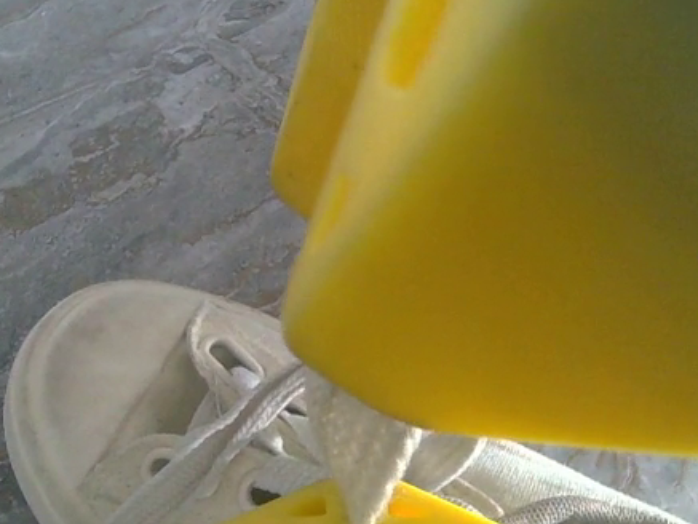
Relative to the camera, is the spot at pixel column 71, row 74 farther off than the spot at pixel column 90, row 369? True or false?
True.
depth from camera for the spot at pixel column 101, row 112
31.6 centimetres.
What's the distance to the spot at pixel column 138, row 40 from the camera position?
35.1 centimetres.
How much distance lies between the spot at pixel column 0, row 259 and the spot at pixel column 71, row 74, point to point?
11.9 centimetres.
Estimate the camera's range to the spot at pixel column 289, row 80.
34.7 centimetres.
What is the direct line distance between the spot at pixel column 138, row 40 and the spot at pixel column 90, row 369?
23.2 centimetres.
